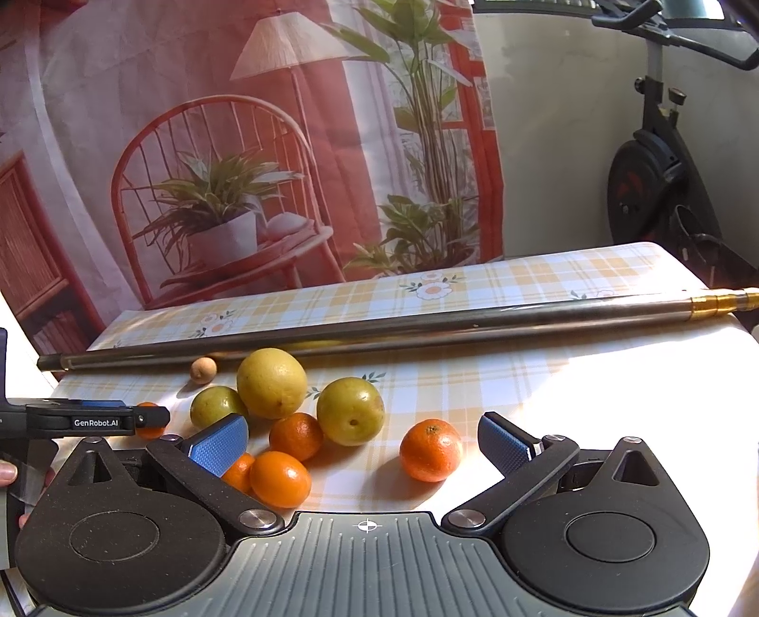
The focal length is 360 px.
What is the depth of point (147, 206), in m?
0.54
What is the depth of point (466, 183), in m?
0.80
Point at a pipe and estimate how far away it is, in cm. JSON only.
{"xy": [594, 313], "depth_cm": 25.1}
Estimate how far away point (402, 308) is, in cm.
36.5
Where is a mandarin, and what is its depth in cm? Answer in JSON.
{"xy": [430, 451], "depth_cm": 19.0}
